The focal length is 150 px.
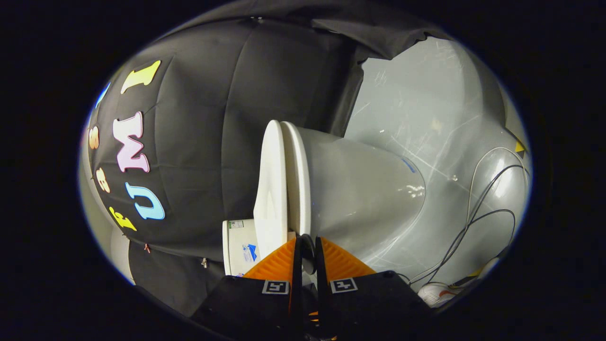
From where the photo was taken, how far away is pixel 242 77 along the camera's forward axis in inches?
18.19

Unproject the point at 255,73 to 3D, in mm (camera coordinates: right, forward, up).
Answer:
(-210, 468, 482)

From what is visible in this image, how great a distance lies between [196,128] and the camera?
51.0 cm

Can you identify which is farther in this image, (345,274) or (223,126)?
(223,126)

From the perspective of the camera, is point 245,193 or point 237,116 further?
point 245,193

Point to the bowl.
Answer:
[365,189]

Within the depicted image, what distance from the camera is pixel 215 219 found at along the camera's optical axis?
0.791 metres

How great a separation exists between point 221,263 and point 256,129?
123.3 centimetres

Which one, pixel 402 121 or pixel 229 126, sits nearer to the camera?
pixel 402 121

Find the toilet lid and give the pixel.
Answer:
(270, 189)

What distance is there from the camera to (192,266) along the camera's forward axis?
824 millimetres

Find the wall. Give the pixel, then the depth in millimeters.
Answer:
(213, 118), 520 millimeters

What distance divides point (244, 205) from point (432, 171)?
2.853ft

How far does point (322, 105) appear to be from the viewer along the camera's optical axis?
2.137 feet

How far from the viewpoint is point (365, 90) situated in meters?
0.548

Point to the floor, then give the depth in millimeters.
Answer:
[426,104], 305 millimeters

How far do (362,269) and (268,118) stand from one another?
670 millimetres

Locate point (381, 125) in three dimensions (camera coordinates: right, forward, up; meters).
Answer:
(0.267, 0.483, 0.210)

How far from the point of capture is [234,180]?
0.712 metres

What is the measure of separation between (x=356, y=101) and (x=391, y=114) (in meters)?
0.239

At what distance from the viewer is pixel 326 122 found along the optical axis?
2.324 feet
